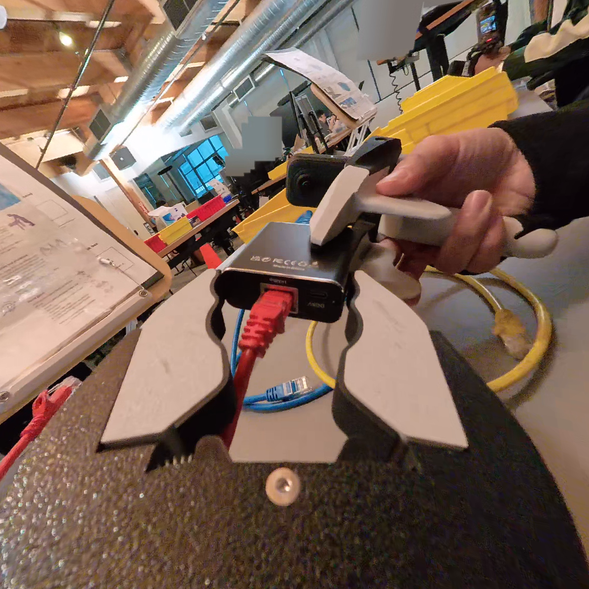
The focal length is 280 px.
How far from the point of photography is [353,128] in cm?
108.8

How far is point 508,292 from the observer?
8.89 inches

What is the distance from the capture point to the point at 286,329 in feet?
1.115

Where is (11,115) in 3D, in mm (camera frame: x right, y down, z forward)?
(-4320, -2730, 4120)

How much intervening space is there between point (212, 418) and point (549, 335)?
205 mm

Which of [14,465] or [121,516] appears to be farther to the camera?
[14,465]

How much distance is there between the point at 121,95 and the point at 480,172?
572.4cm

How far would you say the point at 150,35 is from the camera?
13.667 feet

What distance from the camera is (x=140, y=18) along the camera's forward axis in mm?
3447

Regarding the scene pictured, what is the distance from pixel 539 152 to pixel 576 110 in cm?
3.7

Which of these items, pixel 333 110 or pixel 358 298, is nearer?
pixel 358 298

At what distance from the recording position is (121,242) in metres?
0.459

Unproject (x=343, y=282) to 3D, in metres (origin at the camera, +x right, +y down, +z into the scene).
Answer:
(0.020, -0.005, 0.114)

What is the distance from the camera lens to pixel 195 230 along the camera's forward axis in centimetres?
197.4

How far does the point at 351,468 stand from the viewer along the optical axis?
0.052m

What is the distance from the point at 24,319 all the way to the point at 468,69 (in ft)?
4.676

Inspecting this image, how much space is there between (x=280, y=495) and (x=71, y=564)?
0.105 feet

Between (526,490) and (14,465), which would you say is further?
(14,465)

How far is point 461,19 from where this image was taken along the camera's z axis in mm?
2200

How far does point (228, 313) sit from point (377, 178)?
1.209 feet

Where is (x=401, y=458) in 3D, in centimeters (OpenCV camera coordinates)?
(2.4, 3.7, 6.3)

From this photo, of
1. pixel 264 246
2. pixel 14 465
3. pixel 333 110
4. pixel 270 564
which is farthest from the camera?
pixel 333 110

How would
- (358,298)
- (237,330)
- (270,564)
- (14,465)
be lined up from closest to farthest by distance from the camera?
(270,564)
(358,298)
(237,330)
(14,465)
